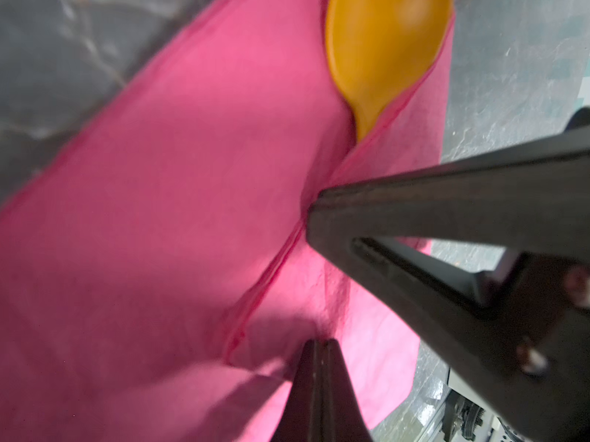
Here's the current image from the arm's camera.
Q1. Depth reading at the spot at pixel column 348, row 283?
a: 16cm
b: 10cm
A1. b

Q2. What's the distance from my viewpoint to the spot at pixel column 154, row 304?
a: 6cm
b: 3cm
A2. a

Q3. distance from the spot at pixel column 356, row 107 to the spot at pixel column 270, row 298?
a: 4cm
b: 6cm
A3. b

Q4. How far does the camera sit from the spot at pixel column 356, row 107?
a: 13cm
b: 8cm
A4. b

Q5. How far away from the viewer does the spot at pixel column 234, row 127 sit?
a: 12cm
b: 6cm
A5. b

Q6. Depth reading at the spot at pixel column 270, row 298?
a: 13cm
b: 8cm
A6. b

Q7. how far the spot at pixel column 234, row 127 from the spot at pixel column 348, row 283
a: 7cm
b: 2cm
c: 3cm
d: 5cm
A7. a

